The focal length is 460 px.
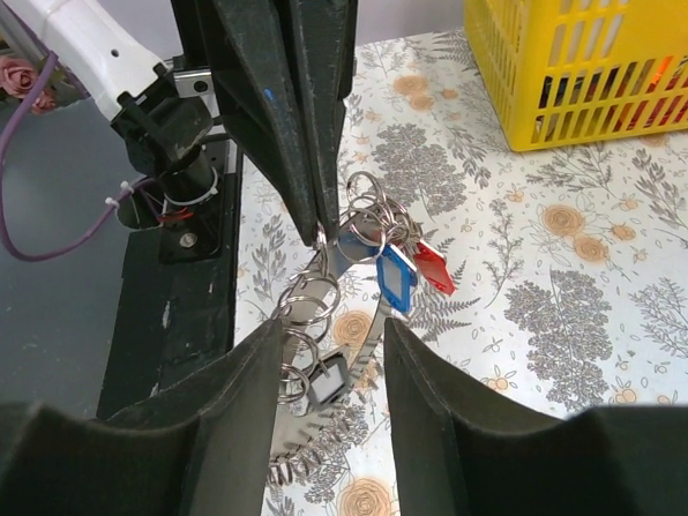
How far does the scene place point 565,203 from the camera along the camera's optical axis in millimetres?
469

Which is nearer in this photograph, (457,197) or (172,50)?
(457,197)

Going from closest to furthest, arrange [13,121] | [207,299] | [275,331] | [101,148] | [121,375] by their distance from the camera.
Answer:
[275,331], [13,121], [121,375], [207,299], [101,148]

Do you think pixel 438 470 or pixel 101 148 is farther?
pixel 101 148

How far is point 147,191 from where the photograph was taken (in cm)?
55.6

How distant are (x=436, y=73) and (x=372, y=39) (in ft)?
0.58

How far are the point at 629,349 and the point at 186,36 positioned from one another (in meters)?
0.39

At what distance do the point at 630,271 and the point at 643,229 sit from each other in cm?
5.4

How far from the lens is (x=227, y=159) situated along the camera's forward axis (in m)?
0.57

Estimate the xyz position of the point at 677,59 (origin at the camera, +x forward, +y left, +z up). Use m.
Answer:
(0.415, -0.300, 0.179)

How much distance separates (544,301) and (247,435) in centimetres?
37.6

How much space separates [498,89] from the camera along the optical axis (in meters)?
0.52

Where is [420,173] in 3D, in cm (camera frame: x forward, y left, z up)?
(51.8, -8.7, 9.5)

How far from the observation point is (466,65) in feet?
2.04

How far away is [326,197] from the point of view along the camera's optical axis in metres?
0.16

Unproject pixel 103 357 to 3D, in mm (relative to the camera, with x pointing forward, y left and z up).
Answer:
(435, 236, -97)

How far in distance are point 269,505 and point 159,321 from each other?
0.21 metres

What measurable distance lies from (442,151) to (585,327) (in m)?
0.25

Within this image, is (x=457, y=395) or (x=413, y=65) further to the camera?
(x=413, y=65)

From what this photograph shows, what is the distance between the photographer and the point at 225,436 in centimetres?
7.3

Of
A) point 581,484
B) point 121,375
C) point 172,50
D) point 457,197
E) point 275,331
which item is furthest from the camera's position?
point 172,50

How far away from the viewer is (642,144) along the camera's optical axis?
0.50m

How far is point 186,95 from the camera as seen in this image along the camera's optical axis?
19.8 cm
